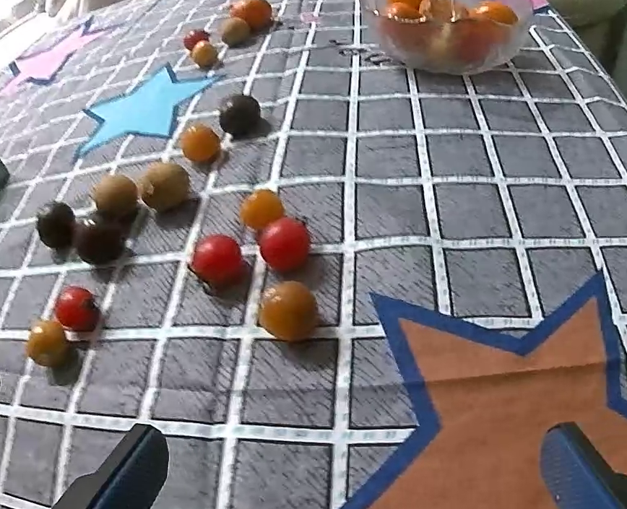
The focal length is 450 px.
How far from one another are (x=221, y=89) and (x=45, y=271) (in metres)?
0.178

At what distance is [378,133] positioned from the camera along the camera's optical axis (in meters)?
0.250

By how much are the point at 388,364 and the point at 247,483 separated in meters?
0.067

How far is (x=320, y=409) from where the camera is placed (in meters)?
0.152

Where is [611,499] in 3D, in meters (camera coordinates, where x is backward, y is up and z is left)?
(-0.062, -0.046, -0.057)

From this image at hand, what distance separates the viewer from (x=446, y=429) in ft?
0.459

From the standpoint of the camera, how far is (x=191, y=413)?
157 mm

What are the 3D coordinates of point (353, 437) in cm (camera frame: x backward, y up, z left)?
(-14.4, -6.3, -1.3)

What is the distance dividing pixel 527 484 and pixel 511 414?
1.04 inches

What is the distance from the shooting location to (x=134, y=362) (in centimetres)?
17.5

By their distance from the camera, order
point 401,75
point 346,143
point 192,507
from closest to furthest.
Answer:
point 192,507 < point 346,143 < point 401,75

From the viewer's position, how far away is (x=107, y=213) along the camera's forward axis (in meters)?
0.222

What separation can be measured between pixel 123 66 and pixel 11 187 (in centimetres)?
17.1

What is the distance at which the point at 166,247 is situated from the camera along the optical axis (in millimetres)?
216

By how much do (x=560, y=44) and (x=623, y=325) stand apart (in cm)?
27.3

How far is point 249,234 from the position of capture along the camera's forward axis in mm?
210

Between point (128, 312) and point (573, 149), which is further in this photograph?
point (573, 149)

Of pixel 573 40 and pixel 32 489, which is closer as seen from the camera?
pixel 32 489

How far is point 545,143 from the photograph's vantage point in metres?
0.228

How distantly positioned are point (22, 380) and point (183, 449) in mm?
101

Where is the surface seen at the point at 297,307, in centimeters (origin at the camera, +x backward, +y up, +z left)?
(-16.2, -1.9, 0.6)

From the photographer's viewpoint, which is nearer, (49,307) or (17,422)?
(17,422)

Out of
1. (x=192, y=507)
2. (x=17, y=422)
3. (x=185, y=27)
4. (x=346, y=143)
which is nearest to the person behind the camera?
(x=192, y=507)
